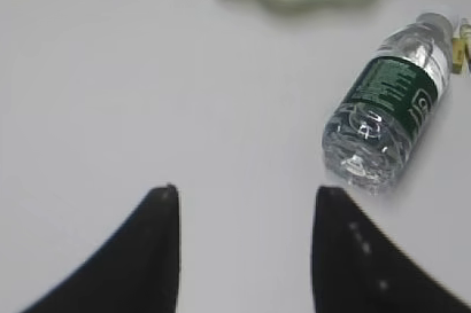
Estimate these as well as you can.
If the gripper slid straight sideways into the bottle at (371,133), which side of the bottle at (371,133), as the camera sees it, would not take the hit, right or left?
a) right b) left
Answer:
a
Which sideways error, left or right from the camera's view, does the bottle at (371,133) have when the gripper is the reference?
a) left b) right
Answer:
b
